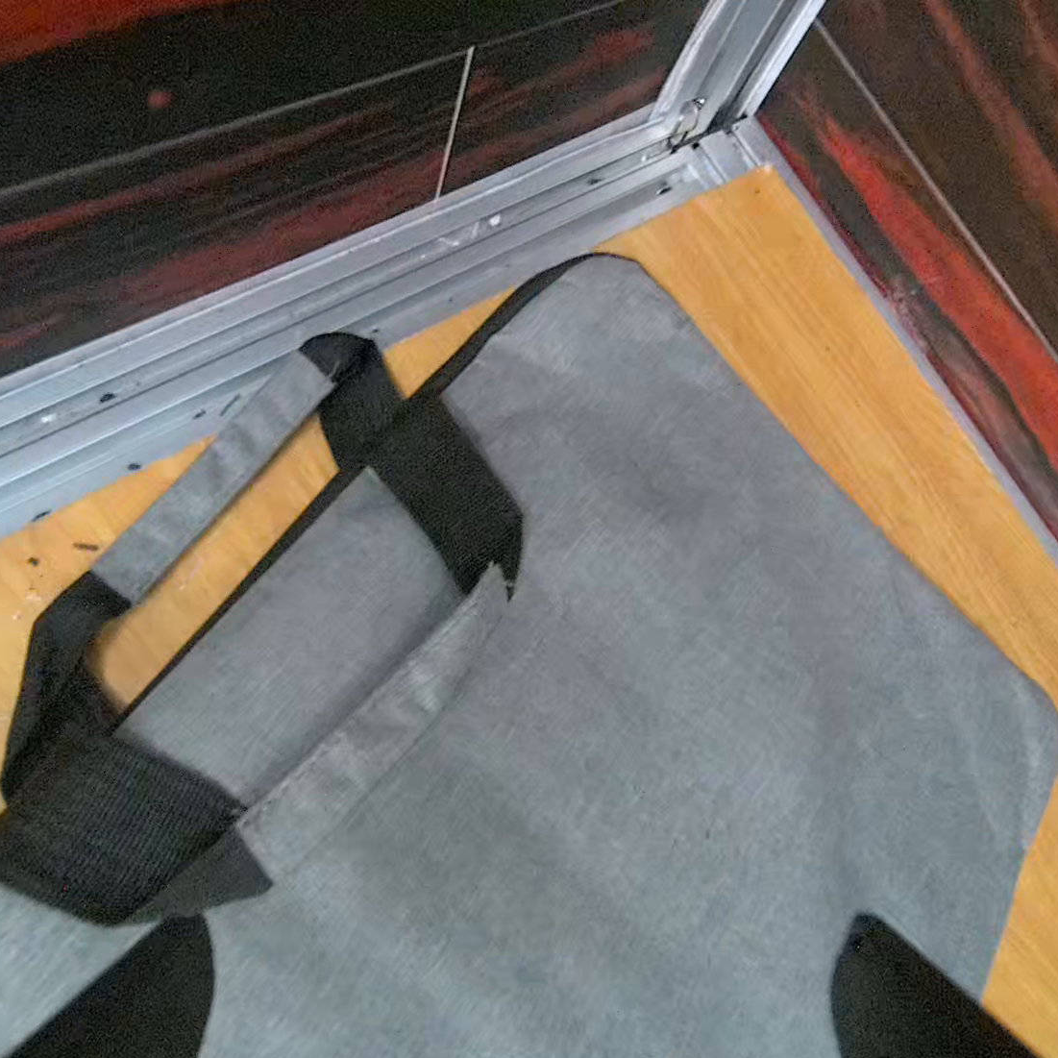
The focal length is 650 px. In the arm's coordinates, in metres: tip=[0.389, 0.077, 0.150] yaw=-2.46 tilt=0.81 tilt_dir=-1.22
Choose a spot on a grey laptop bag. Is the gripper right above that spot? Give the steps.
Grey laptop bag: at (451, 874)
Going straight down, the gripper lands at: (384, 861)
Error right in the picture ≈ 0.020 m
Error up in the picture ≈ -0.004 m
Picture right, in the arm's axes = (cos(yaw), sin(yaw)) = (cos(-2.46), sin(-2.46)) = (-0.777, -0.630)
Picture up, in the arm's axes = (-sin(yaw), cos(yaw)) = (0.630, -0.777)
Move = error right · picture right + error up · picture up = 0.020 · (-0.777, -0.630) + (-0.004) · (0.630, -0.777) = (-0.018, -0.009) m
Target = tip + move = (0.389, 0.077) + (-0.018, -0.009) = (0.371, 0.068) m
Length of the move = √((-0.018)² + (-0.009)²) = 0.02012 m
Lined up (within 0.02 m)? 0.02012 ≥ 0.02, so no
